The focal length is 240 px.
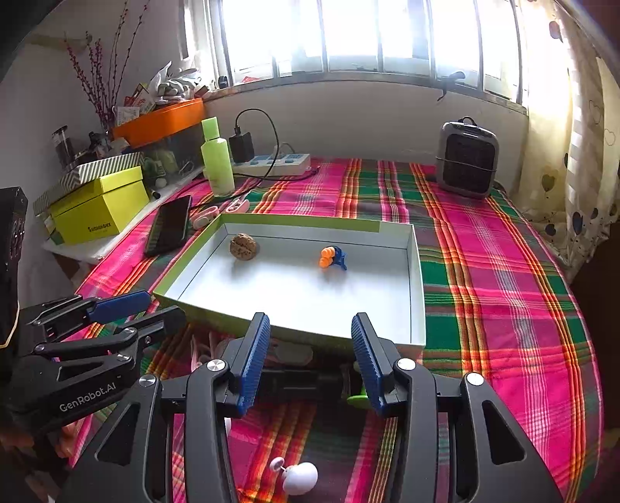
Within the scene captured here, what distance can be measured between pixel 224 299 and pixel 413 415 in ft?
0.696

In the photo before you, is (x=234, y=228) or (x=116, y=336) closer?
(x=116, y=336)

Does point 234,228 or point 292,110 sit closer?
point 234,228

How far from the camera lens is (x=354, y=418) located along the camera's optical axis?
138mm

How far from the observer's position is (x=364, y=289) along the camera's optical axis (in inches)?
8.83

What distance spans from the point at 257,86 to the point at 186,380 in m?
0.692

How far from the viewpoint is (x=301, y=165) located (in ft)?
1.485

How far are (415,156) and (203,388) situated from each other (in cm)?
65.2

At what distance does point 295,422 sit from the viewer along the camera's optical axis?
0.139 metres

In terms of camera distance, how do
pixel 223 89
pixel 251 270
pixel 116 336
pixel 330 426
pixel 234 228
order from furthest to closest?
pixel 223 89 → pixel 234 228 → pixel 251 270 → pixel 330 426 → pixel 116 336

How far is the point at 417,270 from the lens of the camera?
19.7 centimetres

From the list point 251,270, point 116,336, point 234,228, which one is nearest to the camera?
point 116,336

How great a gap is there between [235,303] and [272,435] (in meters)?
0.131

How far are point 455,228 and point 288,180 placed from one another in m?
0.306

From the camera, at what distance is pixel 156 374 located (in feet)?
0.551

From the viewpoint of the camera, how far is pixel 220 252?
0.945 feet

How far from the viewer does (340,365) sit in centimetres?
15.3

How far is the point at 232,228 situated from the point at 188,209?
133 millimetres

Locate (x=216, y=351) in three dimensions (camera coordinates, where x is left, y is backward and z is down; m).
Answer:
(0.072, -0.167, 0.072)

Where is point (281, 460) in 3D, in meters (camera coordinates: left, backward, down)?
(0.017, -0.113, 0.129)

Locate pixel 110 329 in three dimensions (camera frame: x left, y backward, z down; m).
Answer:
(0.238, -0.206, 0.084)

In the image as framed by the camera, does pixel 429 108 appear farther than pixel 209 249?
Yes

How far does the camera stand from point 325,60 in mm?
448
